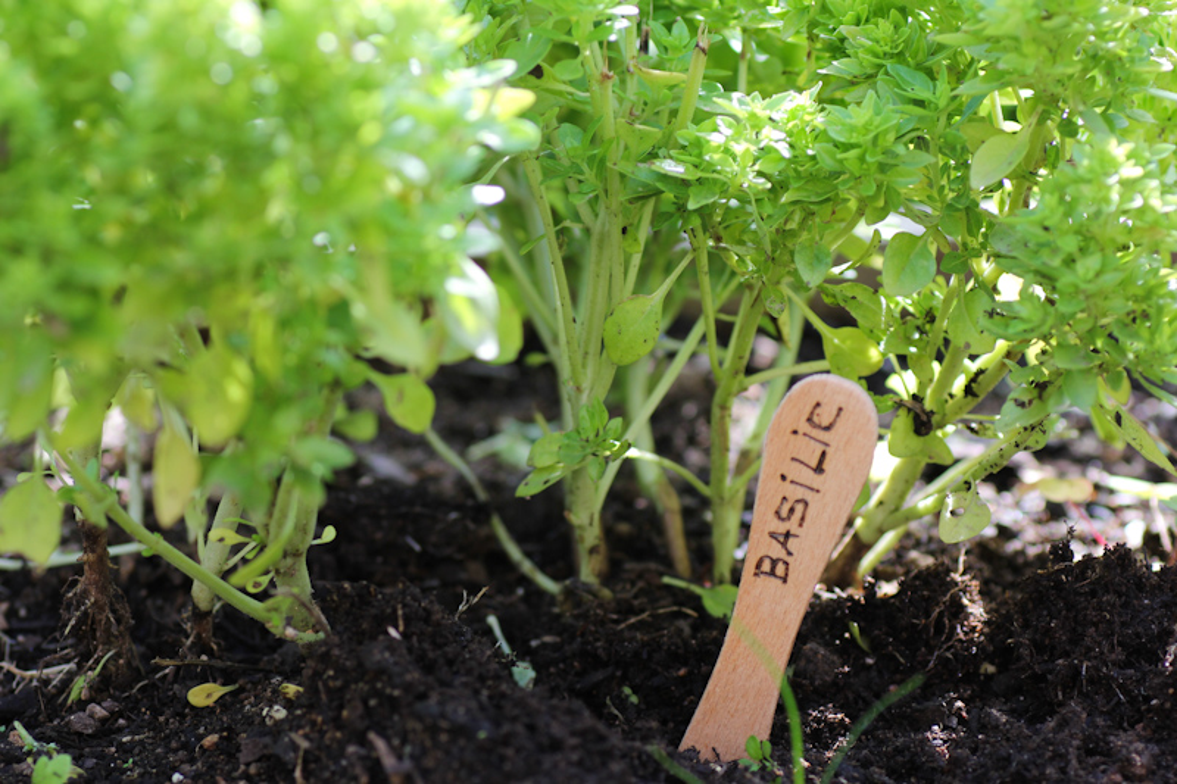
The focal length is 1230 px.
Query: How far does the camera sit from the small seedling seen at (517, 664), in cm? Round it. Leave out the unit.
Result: 22
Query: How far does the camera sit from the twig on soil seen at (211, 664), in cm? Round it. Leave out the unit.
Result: 22
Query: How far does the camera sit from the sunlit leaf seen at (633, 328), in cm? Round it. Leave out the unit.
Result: 21
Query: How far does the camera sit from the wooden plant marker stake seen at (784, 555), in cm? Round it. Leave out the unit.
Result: 20
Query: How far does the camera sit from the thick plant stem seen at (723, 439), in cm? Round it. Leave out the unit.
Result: 23
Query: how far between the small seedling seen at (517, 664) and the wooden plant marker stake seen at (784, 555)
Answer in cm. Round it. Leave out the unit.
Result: 5
